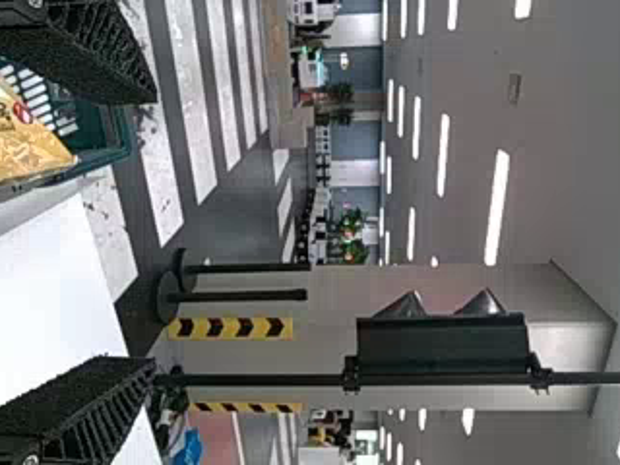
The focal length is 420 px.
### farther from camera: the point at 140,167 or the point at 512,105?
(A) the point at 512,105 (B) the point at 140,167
(A) the point at 512,105

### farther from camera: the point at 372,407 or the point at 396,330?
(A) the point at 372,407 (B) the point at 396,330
(A) the point at 372,407

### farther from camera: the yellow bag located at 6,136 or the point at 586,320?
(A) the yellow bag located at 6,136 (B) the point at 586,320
(B) the point at 586,320

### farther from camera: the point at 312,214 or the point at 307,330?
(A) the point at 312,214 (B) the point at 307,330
(A) the point at 312,214

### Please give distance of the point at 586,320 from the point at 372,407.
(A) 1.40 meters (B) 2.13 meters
(A) 1.40 meters

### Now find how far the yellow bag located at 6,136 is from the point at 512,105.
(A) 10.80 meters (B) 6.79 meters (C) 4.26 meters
(C) 4.26 meters

